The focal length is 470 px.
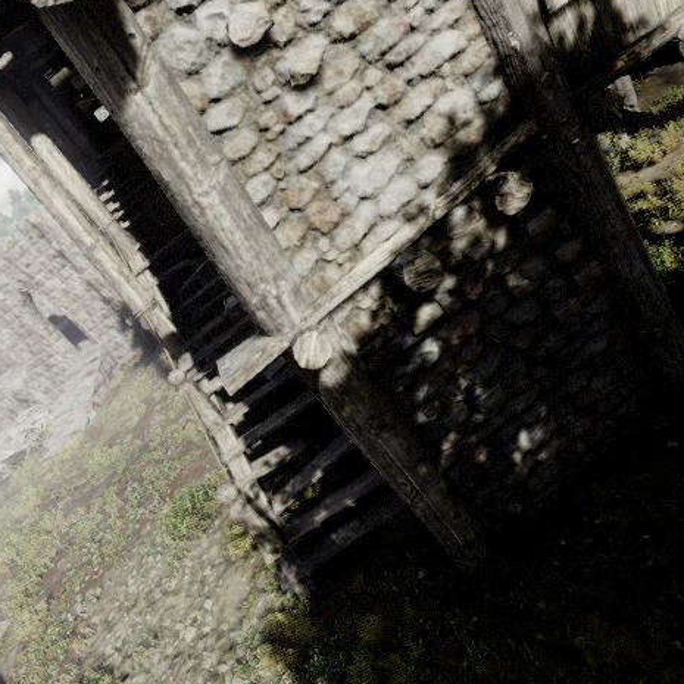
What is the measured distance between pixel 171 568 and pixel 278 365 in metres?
4.33

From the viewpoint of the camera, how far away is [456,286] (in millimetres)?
4136

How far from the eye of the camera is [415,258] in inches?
142

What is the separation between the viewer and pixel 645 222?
23.6 feet

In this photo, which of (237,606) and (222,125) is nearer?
(222,125)

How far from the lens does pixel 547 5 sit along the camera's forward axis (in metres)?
3.78

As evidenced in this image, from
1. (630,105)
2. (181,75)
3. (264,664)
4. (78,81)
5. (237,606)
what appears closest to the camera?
(181,75)

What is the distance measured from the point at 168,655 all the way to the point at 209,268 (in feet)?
47.3

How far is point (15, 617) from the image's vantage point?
10.3 meters

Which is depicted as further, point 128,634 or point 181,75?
point 128,634

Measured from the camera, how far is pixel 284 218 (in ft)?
11.7

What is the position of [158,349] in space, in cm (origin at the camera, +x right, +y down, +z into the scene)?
(-833, 31, 2053)

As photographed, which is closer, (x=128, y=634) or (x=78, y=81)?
(x=78, y=81)

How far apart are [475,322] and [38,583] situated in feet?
41.3

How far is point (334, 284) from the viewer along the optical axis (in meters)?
3.74

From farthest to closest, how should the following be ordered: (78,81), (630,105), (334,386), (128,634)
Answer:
(630,105), (128,634), (78,81), (334,386)

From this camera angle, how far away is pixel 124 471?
13.1 metres

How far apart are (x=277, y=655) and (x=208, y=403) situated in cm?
370

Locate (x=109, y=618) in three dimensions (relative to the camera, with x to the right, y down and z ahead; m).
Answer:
(-4.39, 5.20, 8.47)

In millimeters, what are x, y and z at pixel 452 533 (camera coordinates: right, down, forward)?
(1065, 1880, 4753)

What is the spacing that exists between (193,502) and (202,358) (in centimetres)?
315

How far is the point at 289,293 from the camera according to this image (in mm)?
3622

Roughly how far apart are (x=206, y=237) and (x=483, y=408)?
9.48 feet
